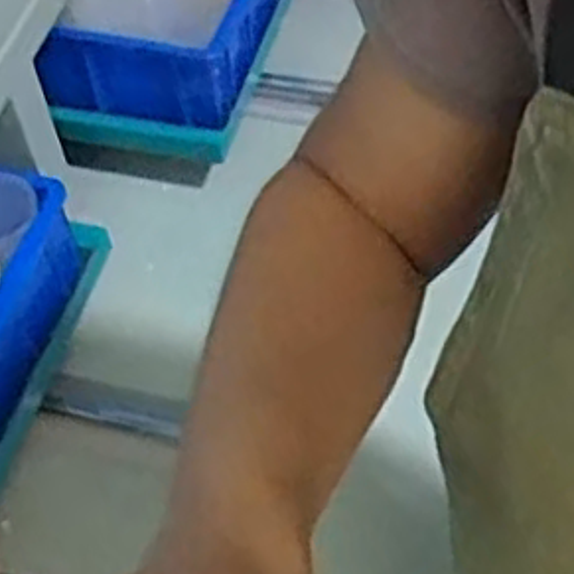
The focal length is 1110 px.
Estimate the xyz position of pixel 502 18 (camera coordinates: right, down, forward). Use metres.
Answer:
(0.058, -0.072, 0.296)

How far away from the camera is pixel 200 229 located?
3.183 feet

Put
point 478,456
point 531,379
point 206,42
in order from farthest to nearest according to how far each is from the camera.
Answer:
point 206,42 → point 478,456 → point 531,379

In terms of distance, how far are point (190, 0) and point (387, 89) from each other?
0.56 meters

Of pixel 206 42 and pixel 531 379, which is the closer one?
pixel 531 379

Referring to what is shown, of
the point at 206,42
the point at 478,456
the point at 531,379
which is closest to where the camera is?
the point at 531,379

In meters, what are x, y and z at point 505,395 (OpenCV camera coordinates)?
(0.060, 0.029, 0.307)

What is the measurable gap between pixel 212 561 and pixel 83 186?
28.82 inches

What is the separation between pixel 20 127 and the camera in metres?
0.83

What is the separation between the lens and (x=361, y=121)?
15.28 inches

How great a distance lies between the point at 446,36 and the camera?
1.011 feet

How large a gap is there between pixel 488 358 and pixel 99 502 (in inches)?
22.47

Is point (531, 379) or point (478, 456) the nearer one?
point (531, 379)

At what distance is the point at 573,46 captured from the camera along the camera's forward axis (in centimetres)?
25.6

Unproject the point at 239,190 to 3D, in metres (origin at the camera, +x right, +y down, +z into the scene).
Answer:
(-0.043, -0.087, 0.993)

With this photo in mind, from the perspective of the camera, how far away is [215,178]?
0.99 metres

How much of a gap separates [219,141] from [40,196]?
0.601 ft

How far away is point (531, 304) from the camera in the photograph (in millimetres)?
284

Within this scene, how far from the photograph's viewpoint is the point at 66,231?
81.8 cm

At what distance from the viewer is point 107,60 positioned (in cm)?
89.7

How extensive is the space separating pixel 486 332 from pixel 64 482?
570mm

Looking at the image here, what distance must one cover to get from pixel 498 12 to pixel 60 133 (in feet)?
2.27
